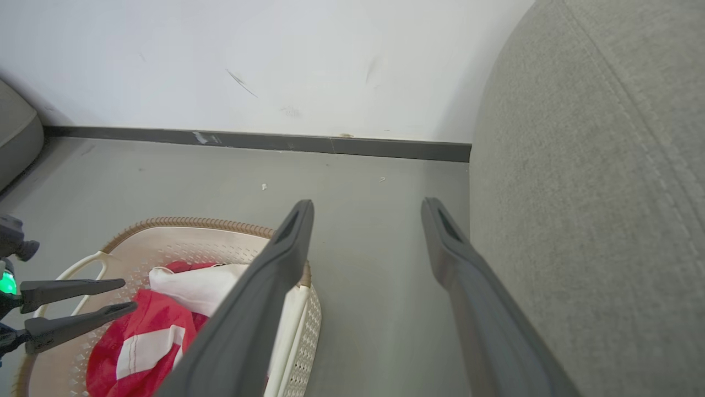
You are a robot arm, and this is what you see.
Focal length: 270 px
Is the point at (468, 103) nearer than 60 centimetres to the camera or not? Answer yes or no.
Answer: Yes.
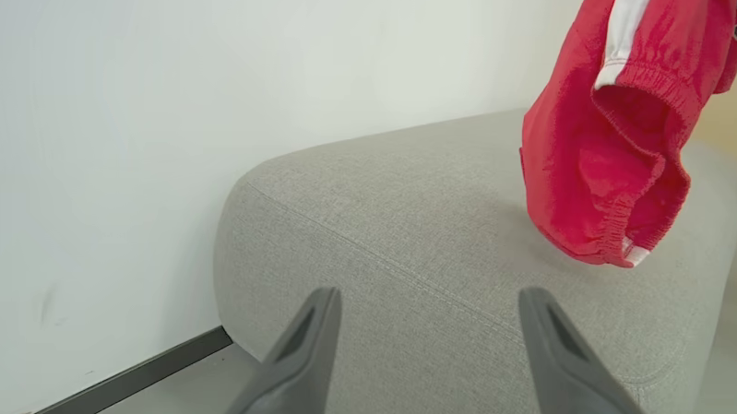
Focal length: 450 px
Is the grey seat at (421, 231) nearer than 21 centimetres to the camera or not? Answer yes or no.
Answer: No.
